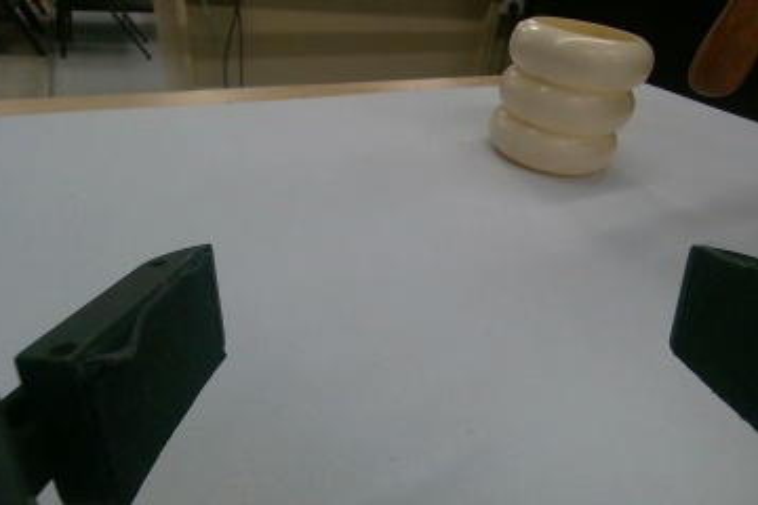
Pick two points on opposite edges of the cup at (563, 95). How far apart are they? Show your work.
Physical size ≈ 10.0 cm
Edges: (499, 79), (630, 113)
Size in pixels = sqrt((630 - 499)^2 + (113 - 79)^2) = 135 px
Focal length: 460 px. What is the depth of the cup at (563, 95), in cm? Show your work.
Distance = focal length * physical size / size in pixels = 460 * 10.0 / 135 = 34.1 cm
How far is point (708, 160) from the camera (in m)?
0.44
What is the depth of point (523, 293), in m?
0.24
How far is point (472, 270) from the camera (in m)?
0.25
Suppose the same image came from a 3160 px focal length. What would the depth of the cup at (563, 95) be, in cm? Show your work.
Distance = focal length * physical size / size in pixels = 3160 * 10.0 / 135 = 234.1 cm
